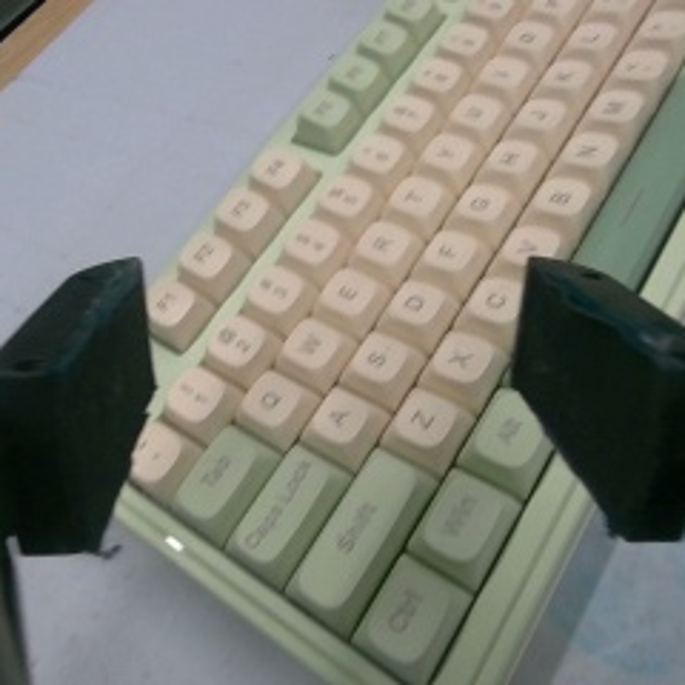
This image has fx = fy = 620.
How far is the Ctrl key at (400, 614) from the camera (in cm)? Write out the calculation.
Real span: about 1.6 cm
Opposite edges: (375, 600), (446, 642)
Span in the image = sqrt((446 - 375)^2 + (642 - 600)^2) = 82 px
Depth = focal length * real span / span in the image = 620 * 1.6 / 82 = 12.1 cm
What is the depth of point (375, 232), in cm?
18.3
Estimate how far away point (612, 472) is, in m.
0.085
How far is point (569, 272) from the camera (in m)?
0.099
